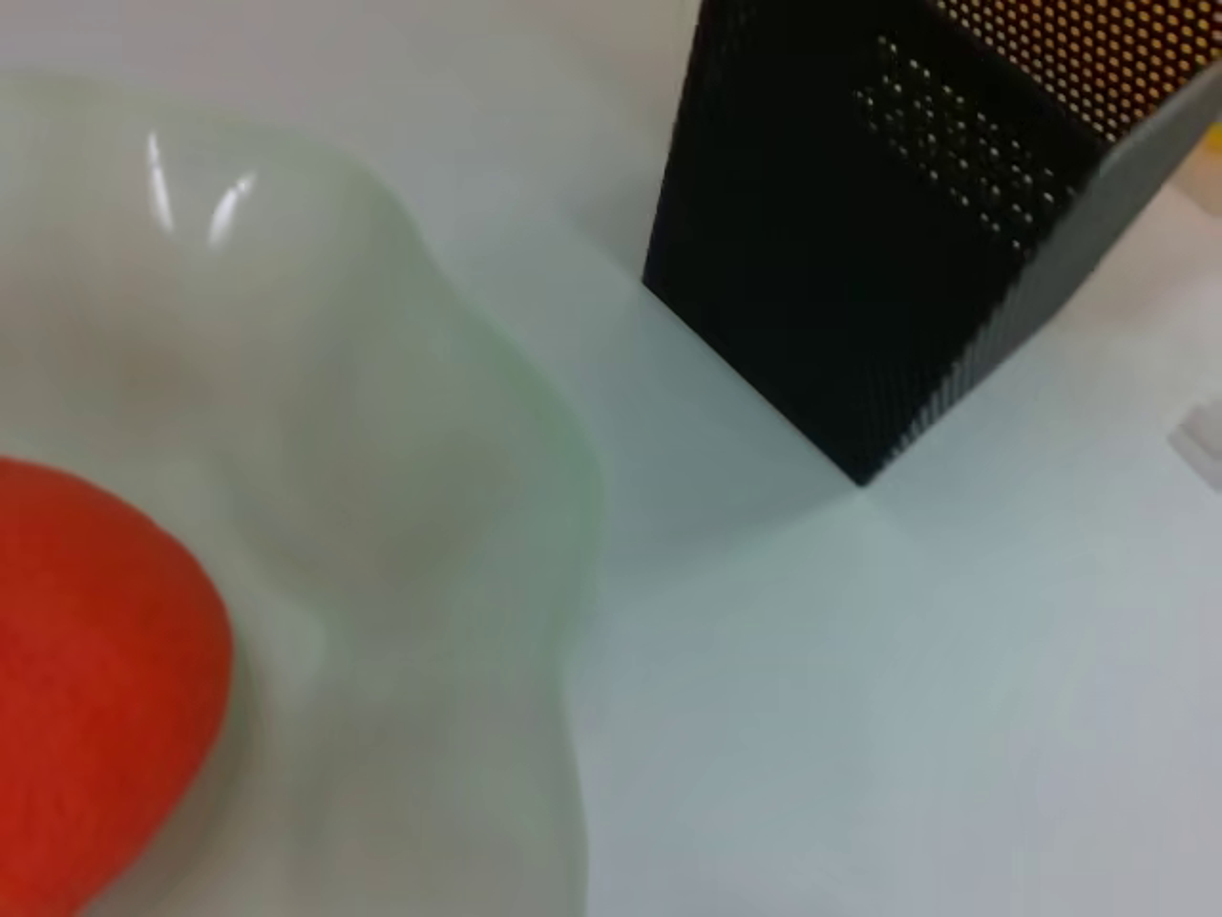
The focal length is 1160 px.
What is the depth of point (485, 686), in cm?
22.2
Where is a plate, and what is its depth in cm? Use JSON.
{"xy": [485, 575], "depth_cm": 23.0}
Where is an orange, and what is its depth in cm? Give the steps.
Position in the image: (88, 726)
Edges: (116, 499), (116, 877)
Size in the image = 877 − 499 = 378 px
Physical size ≈ 5.8 cm
Distance from the camera = focal length × physical size ÷ size in the image = 1160 × 5.8 ÷ 378 = 17.8 cm
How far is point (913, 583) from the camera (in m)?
0.244
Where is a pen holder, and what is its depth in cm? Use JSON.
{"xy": [900, 228], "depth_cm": 19.4}
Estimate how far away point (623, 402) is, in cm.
25.5
